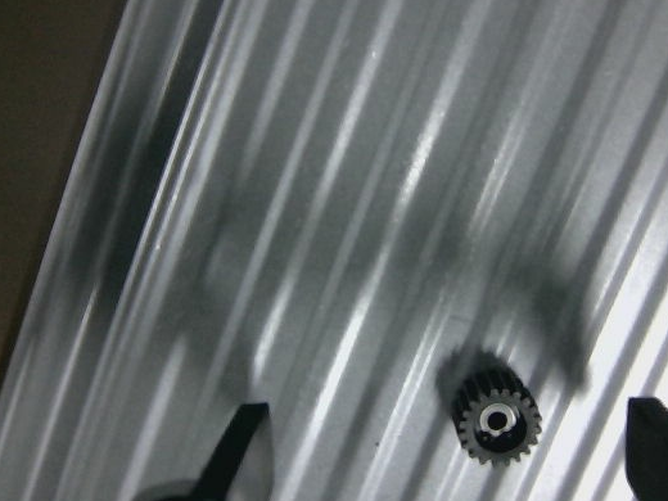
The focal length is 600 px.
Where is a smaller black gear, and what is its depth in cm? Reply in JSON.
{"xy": [496, 415], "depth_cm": 15.5}
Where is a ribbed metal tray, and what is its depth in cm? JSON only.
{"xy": [407, 132], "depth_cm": 15.2}
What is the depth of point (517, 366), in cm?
16.1
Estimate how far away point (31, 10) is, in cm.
14.6
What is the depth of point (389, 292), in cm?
15.7
